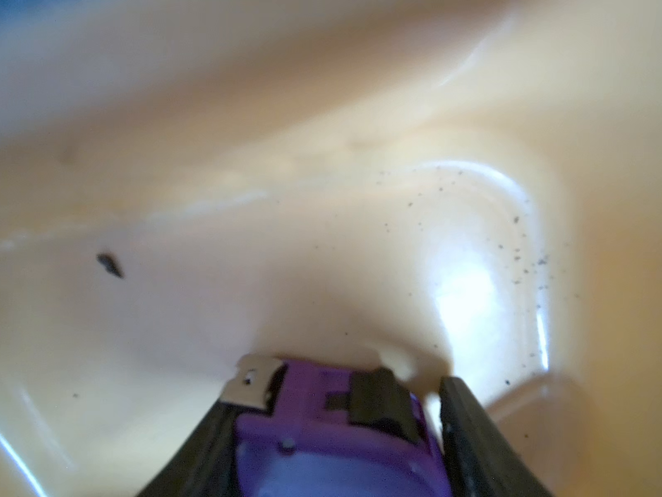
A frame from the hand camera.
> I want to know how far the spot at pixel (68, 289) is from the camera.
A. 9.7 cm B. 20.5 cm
A. 9.7 cm
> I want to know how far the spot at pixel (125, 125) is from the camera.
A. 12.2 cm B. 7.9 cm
B. 7.9 cm
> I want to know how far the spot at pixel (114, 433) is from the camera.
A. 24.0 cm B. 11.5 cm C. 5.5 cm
B. 11.5 cm
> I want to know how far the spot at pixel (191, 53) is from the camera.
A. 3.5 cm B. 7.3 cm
B. 7.3 cm
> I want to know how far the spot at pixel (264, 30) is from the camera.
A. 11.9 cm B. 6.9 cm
B. 6.9 cm
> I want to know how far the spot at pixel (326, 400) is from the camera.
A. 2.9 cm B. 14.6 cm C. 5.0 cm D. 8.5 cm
D. 8.5 cm
